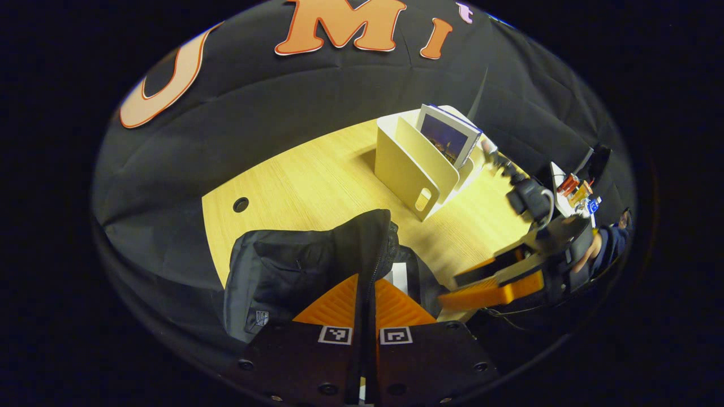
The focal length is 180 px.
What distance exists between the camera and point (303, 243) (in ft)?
1.068

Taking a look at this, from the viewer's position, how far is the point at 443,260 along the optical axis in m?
0.388

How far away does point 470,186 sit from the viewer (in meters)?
0.520

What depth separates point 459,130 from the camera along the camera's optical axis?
333 mm

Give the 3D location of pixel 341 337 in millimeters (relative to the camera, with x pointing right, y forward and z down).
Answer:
(-8, 62, 66)

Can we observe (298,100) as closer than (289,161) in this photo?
Yes

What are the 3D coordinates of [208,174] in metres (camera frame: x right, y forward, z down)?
(-0.463, 0.397, -0.119)

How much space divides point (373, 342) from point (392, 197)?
434 mm

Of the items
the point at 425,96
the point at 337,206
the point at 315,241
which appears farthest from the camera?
the point at 425,96

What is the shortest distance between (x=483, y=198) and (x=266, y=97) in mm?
719

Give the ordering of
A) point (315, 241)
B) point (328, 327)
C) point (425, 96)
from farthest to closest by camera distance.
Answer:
point (425, 96) > point (315, 241) > point (328, 327)

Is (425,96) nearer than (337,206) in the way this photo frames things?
No

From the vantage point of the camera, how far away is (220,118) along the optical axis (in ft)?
0.950

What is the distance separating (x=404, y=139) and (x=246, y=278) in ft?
1.685

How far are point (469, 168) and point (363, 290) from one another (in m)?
0.451

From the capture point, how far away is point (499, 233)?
433mm

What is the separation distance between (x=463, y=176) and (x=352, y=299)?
1.567ft

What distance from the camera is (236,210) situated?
424 mm

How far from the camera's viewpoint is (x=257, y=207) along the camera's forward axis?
1.426ft

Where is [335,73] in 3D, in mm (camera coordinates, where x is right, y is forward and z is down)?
(-71, 367, -431)

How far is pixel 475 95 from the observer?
79.1 cm

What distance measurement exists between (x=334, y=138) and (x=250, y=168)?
1.020ft

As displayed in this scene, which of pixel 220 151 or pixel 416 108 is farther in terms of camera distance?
pixel 416 108
